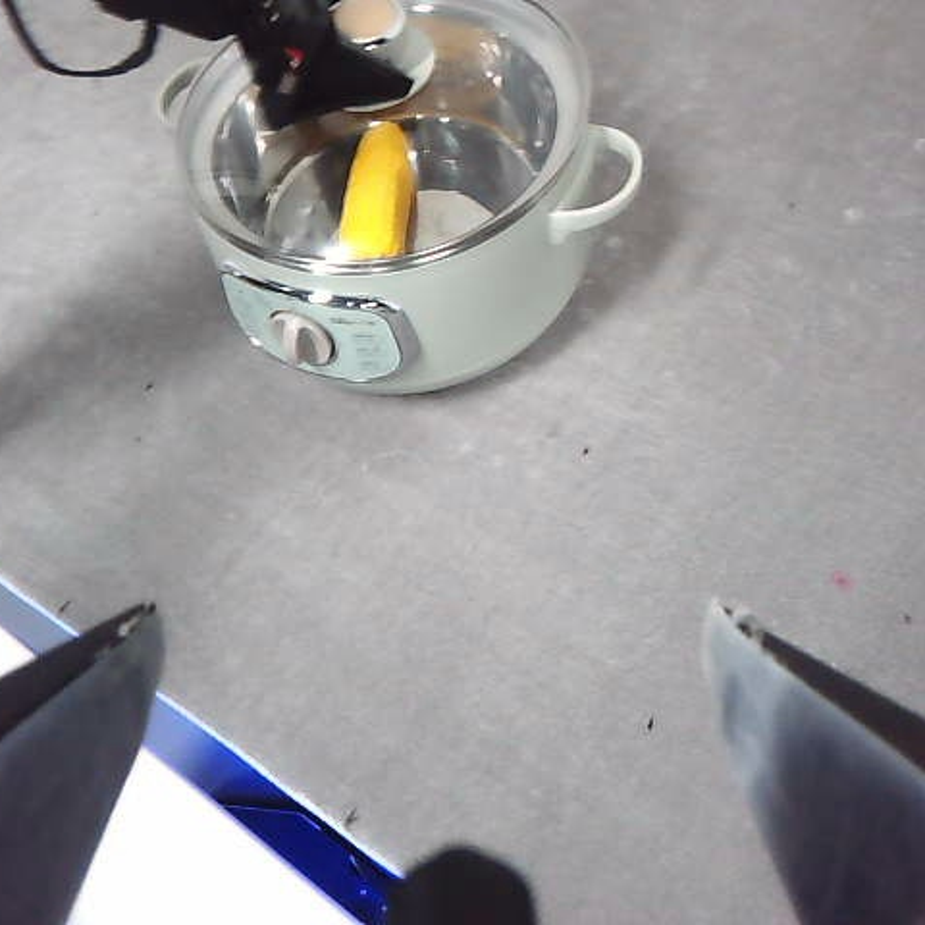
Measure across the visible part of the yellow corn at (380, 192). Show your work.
True size ≈ 4.2 cm
Edges: (348, 187), (412, 198)
Size in the image = √((412 − 348)² + (198 − 187)²) = 65 px
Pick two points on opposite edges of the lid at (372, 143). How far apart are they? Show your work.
True size ≈ 23.2 cm
Edges: (191, 183), (586, 96)
Size in the image = √((586 − 191)² + (183 − 96)²) = 404 px
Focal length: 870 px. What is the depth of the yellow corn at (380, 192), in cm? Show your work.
Distance from the camera = focal length × true size ÷ size in the image = 870 × 4.2 ÷ 65 = 56.2 cm
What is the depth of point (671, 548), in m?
0.498
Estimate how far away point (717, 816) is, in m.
0.430
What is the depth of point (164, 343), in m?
0.612
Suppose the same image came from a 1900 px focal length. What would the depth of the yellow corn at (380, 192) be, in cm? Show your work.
Distance from the camera = focal length × true size ÷ size in the image = 1900 × 4.2 ÷ 65 = 122.8 cm
